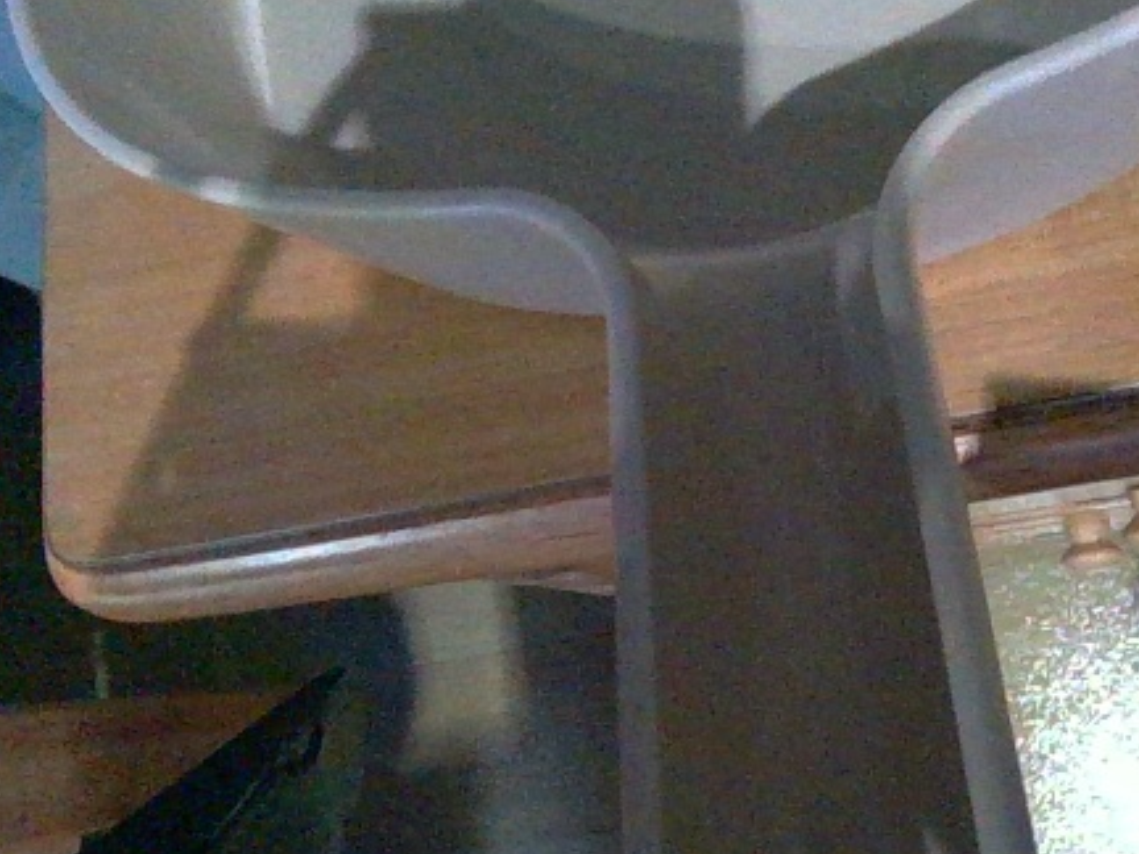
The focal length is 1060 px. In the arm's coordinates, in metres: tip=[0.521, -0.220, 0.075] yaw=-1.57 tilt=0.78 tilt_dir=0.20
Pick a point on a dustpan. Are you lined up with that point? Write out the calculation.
Dustpan: at (847, 6)
Spot straight below the gripper: (815, 729)
Error right in the picture ≈ 0.007 m
Error up in the picture ≈ 0.118 m
Picture right, in the arm's axes = (cos(yaw), sin(yaw)) = (cos(-1.57), sin(-1.57)) = (0.001, -1.000)
Picture up, in the arm's axes = (-sin(yaw), cos(yaw)) = (1.000, 0.001)
Move = error right × picture right + error up × picture up = 0.007 × (0.001, -1.000) + 0.118 × (1.000, 0.001) = (0.118, -0.007) m
Target = tip + move = (0.521, -0.220) + (0.118, -0.007) = (0.639, -0.227) m
Distance to move = √(0.118² + (-0.007)²) = 0.118 m
Lined up (within 0.02 m)? 0.118 ≥ 0.02, so no
